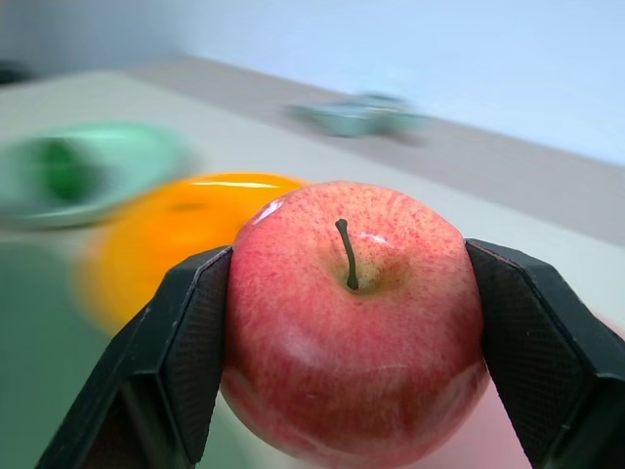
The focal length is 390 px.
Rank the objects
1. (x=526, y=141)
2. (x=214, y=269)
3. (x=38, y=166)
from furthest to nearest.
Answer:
(x=526, y=141) → (x=38, y=166) → (x=214, y=269)

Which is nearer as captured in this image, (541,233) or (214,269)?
(214,269)

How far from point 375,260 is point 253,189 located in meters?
0.275

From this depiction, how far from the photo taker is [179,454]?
0.064 meters

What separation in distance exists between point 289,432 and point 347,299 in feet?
0.091

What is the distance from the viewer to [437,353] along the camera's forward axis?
0.075 metres

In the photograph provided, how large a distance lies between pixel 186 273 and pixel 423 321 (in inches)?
1.86

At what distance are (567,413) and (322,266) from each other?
5.0 cm

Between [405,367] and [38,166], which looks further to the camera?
[38,166]

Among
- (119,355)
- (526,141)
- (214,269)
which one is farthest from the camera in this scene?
(526,141)

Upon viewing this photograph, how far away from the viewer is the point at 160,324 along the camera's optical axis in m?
0.062

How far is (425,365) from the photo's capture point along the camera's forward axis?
0.237 feet

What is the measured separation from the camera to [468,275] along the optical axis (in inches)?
3.51

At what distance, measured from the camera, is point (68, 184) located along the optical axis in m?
0.340

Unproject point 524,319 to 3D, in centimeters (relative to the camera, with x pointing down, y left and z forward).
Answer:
(1.5, -3.9, 6.9)

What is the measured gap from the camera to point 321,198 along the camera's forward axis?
0.103 m

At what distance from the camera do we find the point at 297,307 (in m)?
0.077

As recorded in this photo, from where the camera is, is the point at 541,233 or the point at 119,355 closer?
the point at 119,355

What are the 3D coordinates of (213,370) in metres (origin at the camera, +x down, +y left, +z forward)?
(0.027, 0.019, 0.077)

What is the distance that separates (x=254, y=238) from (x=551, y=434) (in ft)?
0.222

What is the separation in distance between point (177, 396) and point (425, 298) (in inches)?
2.02

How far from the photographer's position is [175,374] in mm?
60

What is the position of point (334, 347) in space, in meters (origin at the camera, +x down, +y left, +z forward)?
(0.021, -0.005, 0.072)
